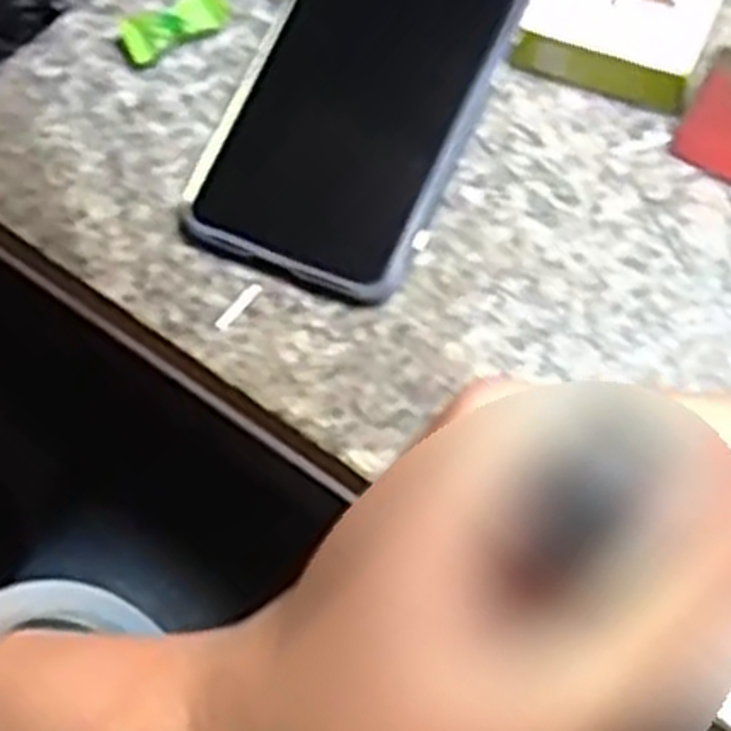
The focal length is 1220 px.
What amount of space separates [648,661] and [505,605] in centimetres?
2.3

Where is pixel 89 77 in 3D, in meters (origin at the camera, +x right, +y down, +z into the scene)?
(-0.096, -0.100, 0.439)

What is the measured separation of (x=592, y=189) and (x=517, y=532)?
9.67 inches

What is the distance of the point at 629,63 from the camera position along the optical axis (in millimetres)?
410

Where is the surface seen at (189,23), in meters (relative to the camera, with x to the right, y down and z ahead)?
(-0.061, -0.119, 0.438)

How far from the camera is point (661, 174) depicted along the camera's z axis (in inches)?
15.80

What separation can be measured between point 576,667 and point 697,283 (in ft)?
0.752

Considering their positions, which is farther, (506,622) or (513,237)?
(513,237)

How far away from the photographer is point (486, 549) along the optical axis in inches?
6.91

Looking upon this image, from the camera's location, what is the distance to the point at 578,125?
41.4 cm

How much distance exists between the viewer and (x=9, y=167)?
0.420 meters

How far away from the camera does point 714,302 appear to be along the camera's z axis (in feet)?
1.237

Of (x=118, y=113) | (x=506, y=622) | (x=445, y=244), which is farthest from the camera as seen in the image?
(x=118, y=113)

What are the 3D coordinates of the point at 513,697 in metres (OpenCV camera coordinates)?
(0.022, 0.048, 0.174)

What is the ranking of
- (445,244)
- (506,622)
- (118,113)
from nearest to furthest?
(506,622) < (445,244) < (118,113)

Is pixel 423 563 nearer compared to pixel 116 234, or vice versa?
pixel 423 563

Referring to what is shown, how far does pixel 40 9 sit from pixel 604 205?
0.222 metres

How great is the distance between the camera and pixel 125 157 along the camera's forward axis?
42.0 centimetres

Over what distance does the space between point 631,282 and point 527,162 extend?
2.20 inches

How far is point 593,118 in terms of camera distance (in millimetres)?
415

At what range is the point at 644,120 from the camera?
0.412m

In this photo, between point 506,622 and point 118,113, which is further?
point 118,113

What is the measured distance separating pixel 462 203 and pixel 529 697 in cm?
24.9
